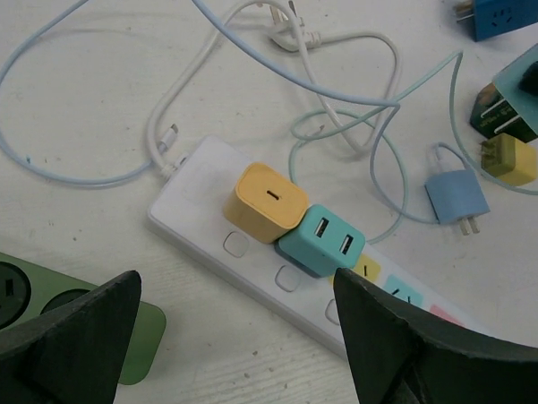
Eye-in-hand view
Which side of the image is free of the green power strip, right or left? right
If the arm on the image's left takes whichever of the two is further left, which does it take, the green power strip or the light blue plug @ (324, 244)? the green power strip
